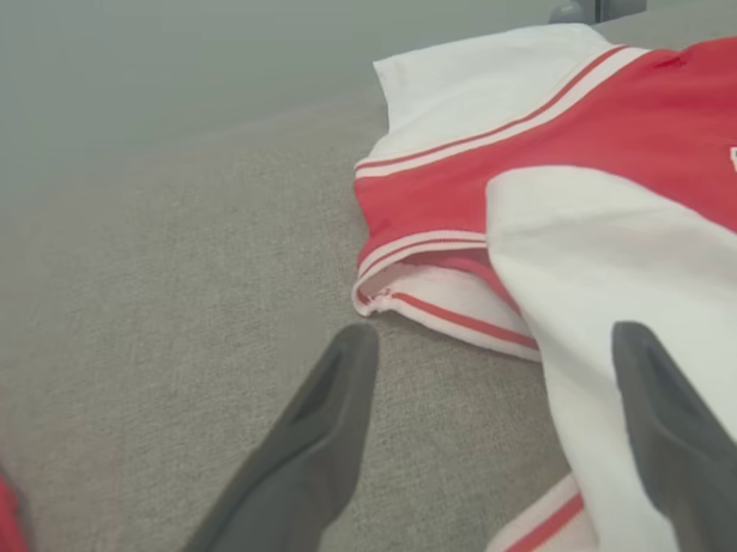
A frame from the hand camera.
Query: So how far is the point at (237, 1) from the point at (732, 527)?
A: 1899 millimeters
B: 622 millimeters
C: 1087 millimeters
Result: B
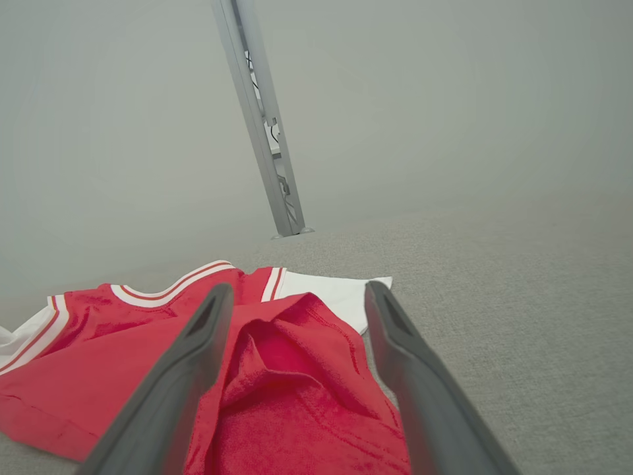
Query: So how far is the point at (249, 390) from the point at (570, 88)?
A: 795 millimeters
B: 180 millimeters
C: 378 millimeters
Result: A
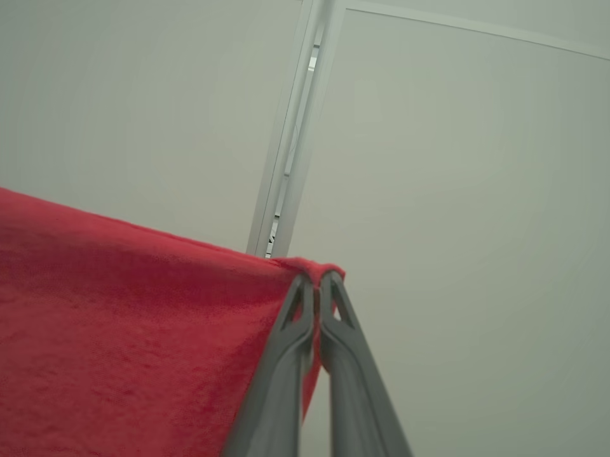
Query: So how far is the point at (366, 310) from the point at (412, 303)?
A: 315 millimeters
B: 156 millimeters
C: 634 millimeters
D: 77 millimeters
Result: D
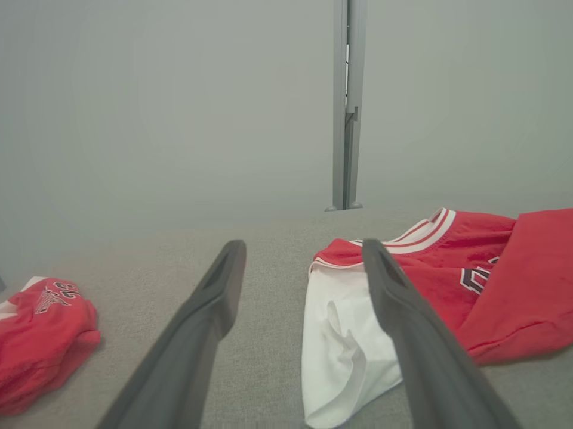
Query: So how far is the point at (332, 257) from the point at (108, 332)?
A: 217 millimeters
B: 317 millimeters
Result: A
